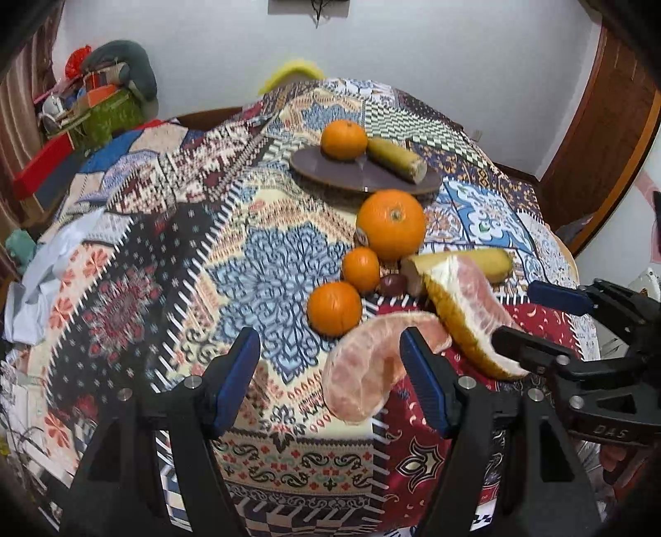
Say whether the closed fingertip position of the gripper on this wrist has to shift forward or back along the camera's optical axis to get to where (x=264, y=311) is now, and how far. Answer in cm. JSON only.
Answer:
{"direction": "forward", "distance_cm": 4.1}

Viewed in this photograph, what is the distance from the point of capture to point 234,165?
0.912ft

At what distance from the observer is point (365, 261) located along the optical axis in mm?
183

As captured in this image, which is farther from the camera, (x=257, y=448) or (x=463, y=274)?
(x=463, y=274)

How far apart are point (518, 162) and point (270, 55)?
2.024 m

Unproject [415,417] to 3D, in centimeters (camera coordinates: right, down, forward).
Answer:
(5.1, 9.2, 12.9)

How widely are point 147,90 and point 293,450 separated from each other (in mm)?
1708

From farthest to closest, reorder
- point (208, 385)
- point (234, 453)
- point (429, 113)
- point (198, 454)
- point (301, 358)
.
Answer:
point (429, 113) > point (301, 358) > point (234, 453) > point (208, 385) > point (198, 454)

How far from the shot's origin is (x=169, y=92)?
1011mm

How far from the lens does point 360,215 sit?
21.1 centimetres

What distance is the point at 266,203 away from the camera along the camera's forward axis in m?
0.233

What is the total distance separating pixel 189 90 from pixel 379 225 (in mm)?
1565

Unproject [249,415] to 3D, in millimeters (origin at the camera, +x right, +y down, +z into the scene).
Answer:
(-48, 87, 125)

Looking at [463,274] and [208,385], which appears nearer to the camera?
[208,385]

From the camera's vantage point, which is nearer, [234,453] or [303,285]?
[234,453]

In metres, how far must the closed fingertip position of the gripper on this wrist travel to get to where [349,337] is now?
0.020

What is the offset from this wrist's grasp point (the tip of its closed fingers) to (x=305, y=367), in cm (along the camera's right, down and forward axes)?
(-1.6, 2.8, 1.8)

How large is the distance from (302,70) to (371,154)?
1176 millimetres

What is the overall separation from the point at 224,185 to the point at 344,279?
6.54 inches

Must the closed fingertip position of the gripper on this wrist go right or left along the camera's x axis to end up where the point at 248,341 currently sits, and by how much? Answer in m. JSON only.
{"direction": "left", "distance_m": 0.035}

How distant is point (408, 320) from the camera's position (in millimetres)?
160

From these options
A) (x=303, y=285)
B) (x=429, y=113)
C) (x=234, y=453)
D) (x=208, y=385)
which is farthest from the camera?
(x=429, y=113)

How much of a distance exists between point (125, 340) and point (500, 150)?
88.51 inches

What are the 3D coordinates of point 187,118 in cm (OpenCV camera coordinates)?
(-52.8, -54.5, 71.0)

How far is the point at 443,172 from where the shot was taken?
1.123ft

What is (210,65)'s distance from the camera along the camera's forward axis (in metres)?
0.952

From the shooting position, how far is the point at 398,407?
0.134 meters
